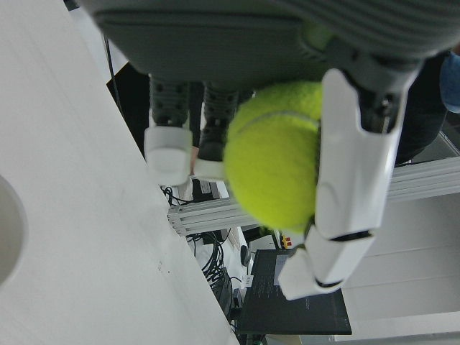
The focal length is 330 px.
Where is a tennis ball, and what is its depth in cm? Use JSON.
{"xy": [272, 147], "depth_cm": 10.6}
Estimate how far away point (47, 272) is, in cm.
37.9
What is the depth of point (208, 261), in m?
1.014
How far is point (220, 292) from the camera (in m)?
1.055
